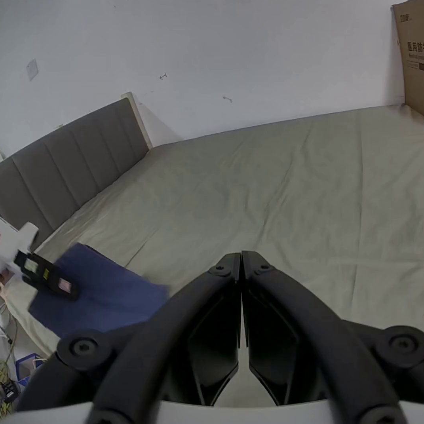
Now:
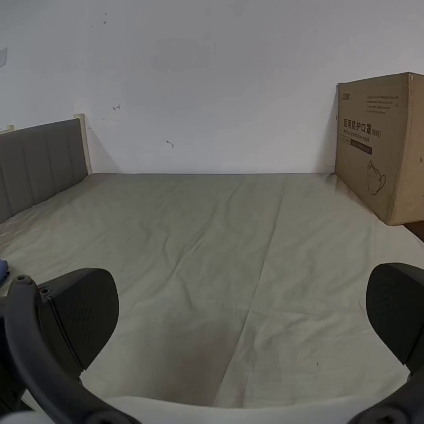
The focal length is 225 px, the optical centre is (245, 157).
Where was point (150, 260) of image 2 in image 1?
[234, 223]
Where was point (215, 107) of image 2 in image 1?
[268, 51]
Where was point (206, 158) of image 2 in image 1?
[268, 107]
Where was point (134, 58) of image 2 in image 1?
[169, 23]
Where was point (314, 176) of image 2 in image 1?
[385, 109]
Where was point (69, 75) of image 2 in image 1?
[105, 59]
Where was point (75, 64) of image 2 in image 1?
[109, 47]
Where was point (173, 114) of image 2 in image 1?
[225, 67]
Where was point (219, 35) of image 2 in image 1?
out of view
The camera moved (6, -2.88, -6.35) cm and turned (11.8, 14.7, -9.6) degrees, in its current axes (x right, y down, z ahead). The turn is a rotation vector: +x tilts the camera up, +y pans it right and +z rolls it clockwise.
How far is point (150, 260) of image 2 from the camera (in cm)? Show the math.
Match in image 1: (234, 223)
Lens distortion: too large to triangulate
Depth by eye ≈ 50.1 cm
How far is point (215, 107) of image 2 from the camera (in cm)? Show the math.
Match in image 1: (268, 51)
Lens distortion: too large to triangulate
Depth by eye ≈ 114.1 cm
